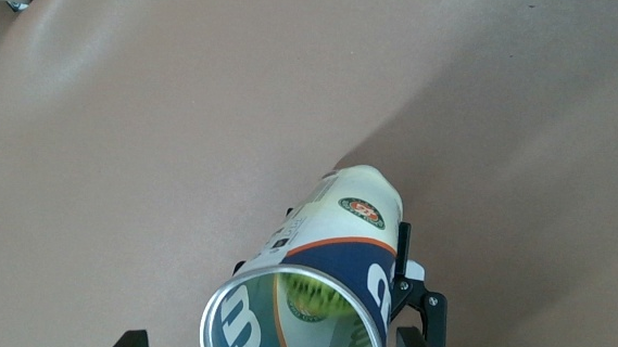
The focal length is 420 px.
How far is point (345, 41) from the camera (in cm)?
32.2
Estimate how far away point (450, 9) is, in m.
0.30
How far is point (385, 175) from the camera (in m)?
0.34
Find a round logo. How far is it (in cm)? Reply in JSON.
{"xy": [366, 210], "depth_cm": 20.6}
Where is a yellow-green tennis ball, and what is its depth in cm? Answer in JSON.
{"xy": [315, 299], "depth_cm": 18.0}
